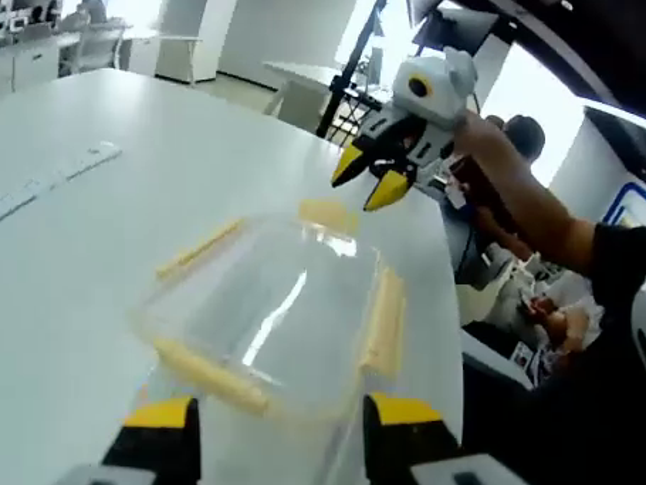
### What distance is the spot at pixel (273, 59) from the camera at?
about 4.128 m

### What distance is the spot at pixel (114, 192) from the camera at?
about 0.308 m

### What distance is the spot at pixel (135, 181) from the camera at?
about 0.341 m

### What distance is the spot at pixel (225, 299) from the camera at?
about 0.263 m

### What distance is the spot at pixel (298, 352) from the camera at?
about 0.257 m

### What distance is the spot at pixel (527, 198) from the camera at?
about 0.372 m

